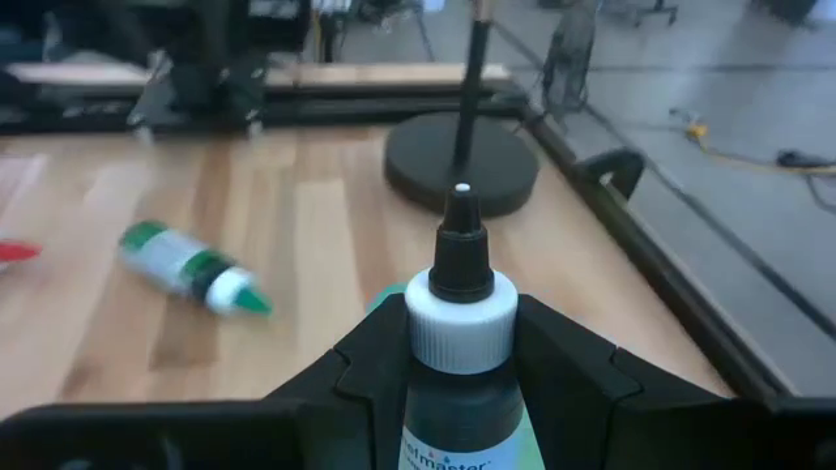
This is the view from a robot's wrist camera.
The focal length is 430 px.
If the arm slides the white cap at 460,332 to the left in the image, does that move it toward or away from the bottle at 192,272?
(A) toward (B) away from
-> (A) toward
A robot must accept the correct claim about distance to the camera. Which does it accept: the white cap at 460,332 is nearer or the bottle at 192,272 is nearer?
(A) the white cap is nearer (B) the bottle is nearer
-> (A) the white cap is nearer
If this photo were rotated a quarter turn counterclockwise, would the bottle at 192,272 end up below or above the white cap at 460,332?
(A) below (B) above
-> (A) below
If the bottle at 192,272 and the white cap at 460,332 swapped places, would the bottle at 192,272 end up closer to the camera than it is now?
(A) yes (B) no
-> (A) yes
